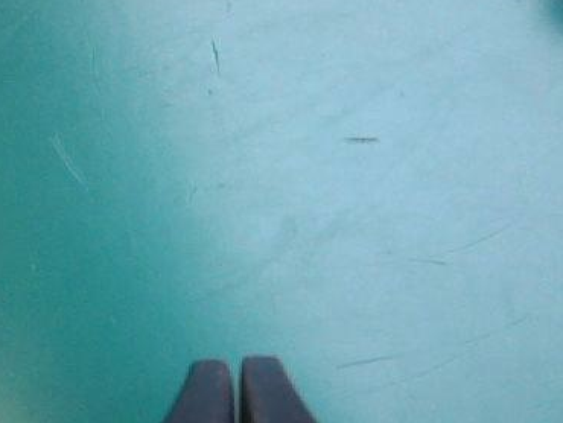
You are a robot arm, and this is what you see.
Query: Guess how far the point at column 66, row 411 is from the lens.
(A) 20 cm
(B) 10 cm
Result: A
Query: For this image, is the point at column 3, row 321 less than 30 cm away from the camera?
(A) No
(B) Yes
Result: B
Query: What's the distance between the point at column 268, row 139 and the point at column 445, row 263?
(A) 6 cm
(B) 22 cm
(C) 11 cm
Result: A
Query: How far does the point at column 445, row 263 lie from the point of view of this shot?
(A) 12 cm
(B) 21 cm
Result: B
Query: depth from camera for the point at column 268, row 139
(A) 22 cm
(B) 42 cm
Result: A
Query: Is the point at column 34, row 370 less than 12 cm away from where the picture was taken?
(A) No
(B) Yes
Result: A
Query: Distance of the point at column 446, row 145 from the lens?
(A) 11 cm
(B) 5 cm
(C) 43 cm
(D) 22 cm
Result: D
